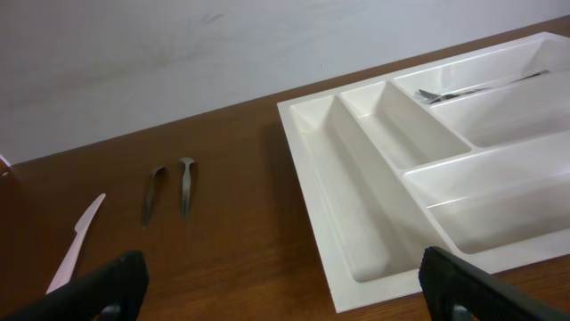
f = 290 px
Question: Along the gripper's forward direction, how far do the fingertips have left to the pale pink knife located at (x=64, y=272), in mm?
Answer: 173 mm

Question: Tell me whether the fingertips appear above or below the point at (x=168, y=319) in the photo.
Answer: Above

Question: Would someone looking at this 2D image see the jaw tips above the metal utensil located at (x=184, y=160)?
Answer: No

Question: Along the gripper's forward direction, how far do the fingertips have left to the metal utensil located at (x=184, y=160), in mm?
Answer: 358 mm

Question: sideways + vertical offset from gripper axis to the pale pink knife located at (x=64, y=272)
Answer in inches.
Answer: 10.2 in to the left / 7.6 in down

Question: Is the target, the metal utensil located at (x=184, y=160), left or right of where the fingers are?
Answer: Left

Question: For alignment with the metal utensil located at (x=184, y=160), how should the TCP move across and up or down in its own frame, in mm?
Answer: 168 mm to the left / 136 mm down

